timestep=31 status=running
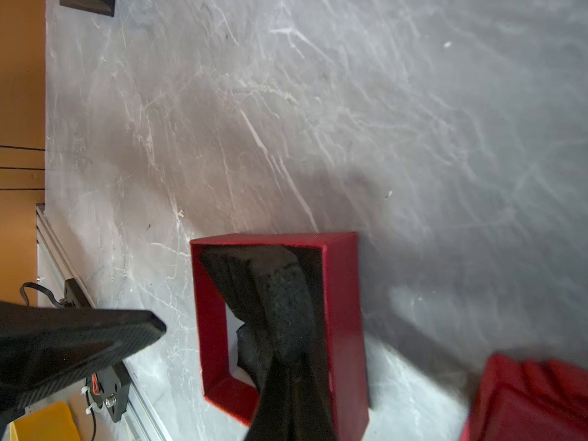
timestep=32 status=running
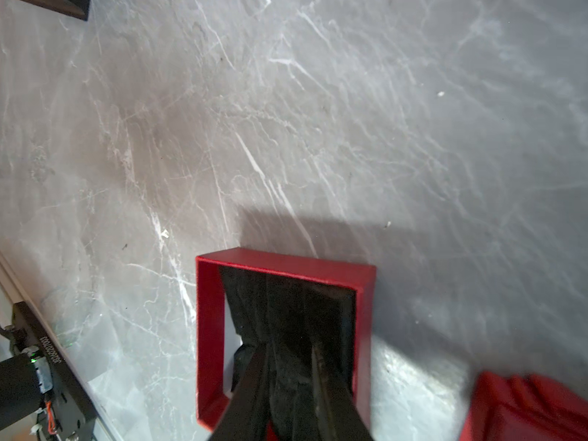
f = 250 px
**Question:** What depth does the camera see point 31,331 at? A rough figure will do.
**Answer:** ~297mm

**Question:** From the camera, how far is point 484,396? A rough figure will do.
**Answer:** ~92mm

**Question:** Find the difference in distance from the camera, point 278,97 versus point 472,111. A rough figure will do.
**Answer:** ~37mm

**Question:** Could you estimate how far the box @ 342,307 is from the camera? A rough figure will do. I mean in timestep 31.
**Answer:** ~97mm

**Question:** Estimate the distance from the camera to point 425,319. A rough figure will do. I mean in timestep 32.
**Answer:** ~107mm

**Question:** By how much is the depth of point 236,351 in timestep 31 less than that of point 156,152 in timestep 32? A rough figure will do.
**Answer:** 34mm

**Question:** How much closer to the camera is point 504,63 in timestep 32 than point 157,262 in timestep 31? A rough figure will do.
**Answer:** 130mm

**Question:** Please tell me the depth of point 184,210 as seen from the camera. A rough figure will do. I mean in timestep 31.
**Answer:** ~188mm

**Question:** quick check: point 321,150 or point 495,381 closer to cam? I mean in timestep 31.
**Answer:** point 495,381

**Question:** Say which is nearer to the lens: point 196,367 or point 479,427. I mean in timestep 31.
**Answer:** point 479,427

